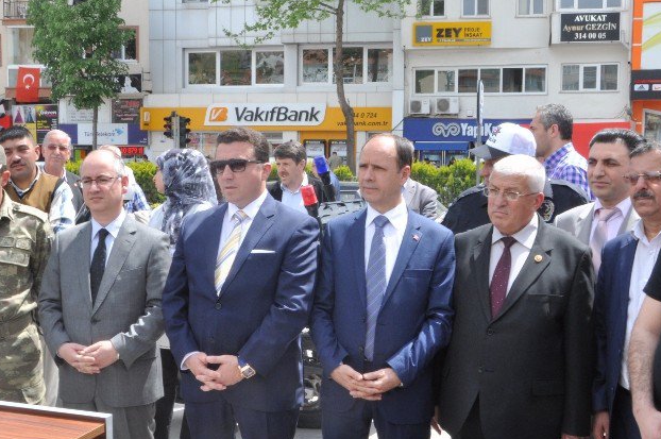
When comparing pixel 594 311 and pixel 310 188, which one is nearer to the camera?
pixel 594 311

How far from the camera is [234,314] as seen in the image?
386 centimetres

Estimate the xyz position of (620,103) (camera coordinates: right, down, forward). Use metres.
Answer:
(10.18, -4.07, 29.03)

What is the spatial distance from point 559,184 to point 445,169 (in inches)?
711

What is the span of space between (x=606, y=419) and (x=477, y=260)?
88 centimetres

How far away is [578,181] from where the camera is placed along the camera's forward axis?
573cm

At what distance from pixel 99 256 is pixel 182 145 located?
2006 centimetres

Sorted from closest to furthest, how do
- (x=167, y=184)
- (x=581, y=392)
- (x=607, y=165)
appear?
(x=581, y=392), (x=607, y=165), (x=167, y=184)

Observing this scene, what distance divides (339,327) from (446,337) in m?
0.50

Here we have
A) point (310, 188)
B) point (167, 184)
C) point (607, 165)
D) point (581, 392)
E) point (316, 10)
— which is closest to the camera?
point (581, 392)

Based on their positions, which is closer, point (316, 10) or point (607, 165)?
point (607, 165)

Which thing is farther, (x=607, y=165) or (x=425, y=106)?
(x=425, y=106)

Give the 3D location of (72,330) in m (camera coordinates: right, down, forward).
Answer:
(-1.29, 0.55, 4.05)

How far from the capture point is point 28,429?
2.57 meters

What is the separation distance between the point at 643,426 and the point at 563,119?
10.5ft

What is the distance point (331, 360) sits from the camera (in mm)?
3735

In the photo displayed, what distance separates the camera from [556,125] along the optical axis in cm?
585

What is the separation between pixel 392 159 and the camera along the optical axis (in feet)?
12.8

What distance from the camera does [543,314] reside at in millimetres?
3517

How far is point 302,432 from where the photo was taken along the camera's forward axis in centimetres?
633

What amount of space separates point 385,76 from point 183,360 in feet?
93.7

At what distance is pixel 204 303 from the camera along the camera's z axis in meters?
3.92

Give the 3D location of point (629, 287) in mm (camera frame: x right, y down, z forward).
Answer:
(1289, 294, 3534)
